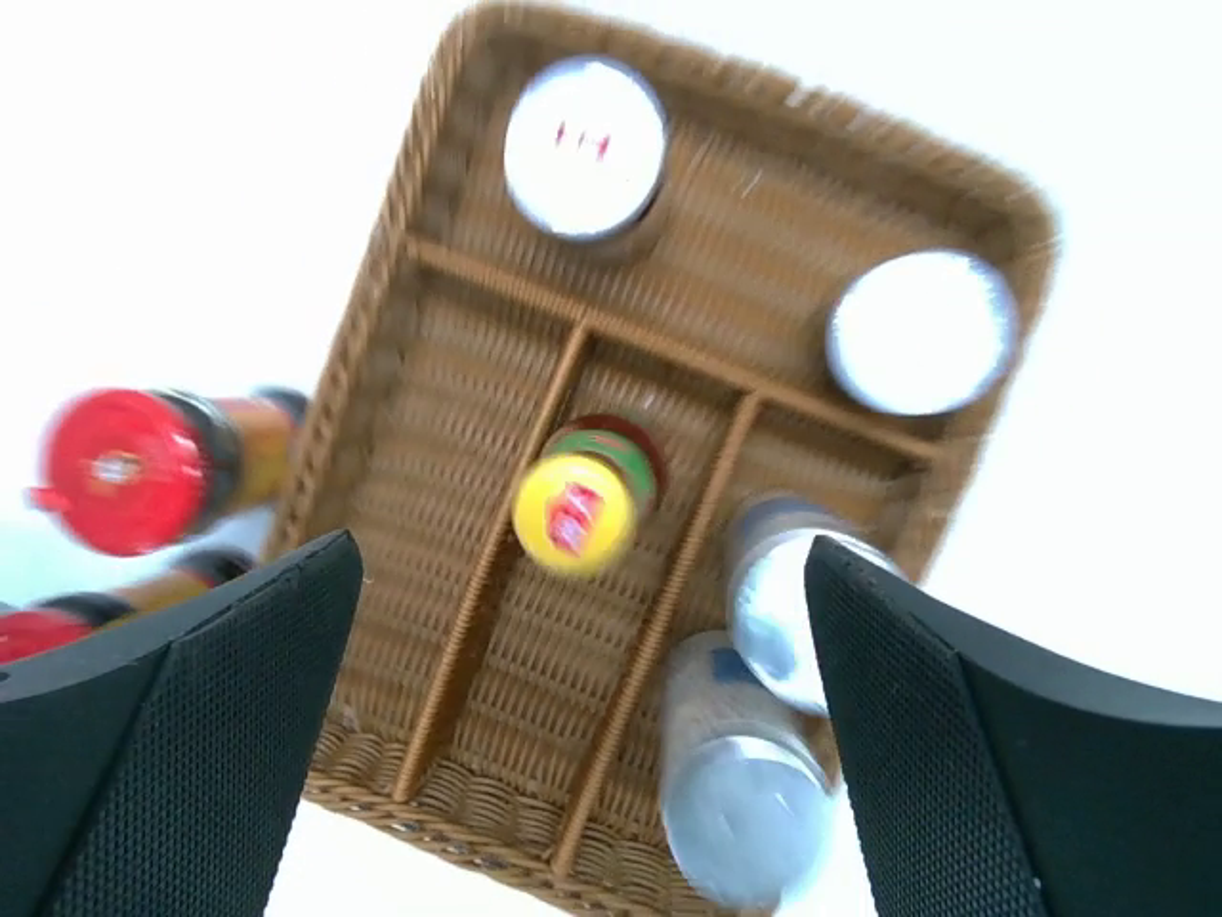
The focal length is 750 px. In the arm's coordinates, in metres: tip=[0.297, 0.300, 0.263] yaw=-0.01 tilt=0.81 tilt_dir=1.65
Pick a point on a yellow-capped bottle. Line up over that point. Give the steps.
Yellow-capped bottle: pixel (575, 512)
Going straight down, the gripper lands at: (608, 512)
Offset right in the image ≈ -0.009 m
Offset up in the image ≈ -0.001 m
Image right, in the arm's axes = (cos(yaw), sin(yaw)) = (cos(-0.01), sin(-0.01)) = (1.000, -0.010)
Image up, in the arm's axes = (-sin(yaw), cos(yaw)) = (0.010, 1.000)
Move = offset right × image right + offset up × image up = -0.009 × (1.000, -0.010) + (-0.001) × (0.010, 1.000) = (-0.009, -0.001) m
New position = tip + move = (0.297, 0.300) + (-0.009, -0.001) = (0.288, 0.299) m
Distance to move = √((-0.009)² + (-0.001)²) = 0.009 m
Lined up to begin with (within 0.02 m)? 0.009 < 0.02, so yes
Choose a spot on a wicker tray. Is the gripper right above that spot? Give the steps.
Wicker tray: pixel (392, 344)
Going straight down, the gripper lands at: (608, 512)
Offset right in the image ≈ -0.128 m
Offset up in the image ≈ 0.059 m
Image right, in the arm's axes = (cos(yaw), sin(yaw)) = (cos(-0.01), sin(-0.01)) = (1.000, -0.010)
Image up, in the arm's axes = (-sin(yaw), cos(yaw)) = (0.010, 1.000)
Move = offset right × image right + offset up × image up = -0.128 × (1.000, -0.010) + 0.059 × (0.010, 1.000) = (-0.127, 0.060) m
New position = tip + move = (0.297, 0.300) + (-0.127, 0.060) = (0.170, 0.360) m
Distance to move = √((-0.127)² + 0.060²) = 0.140 m
Lined up (within 0.02 m)? 0.140 ≥ 0.02, so no
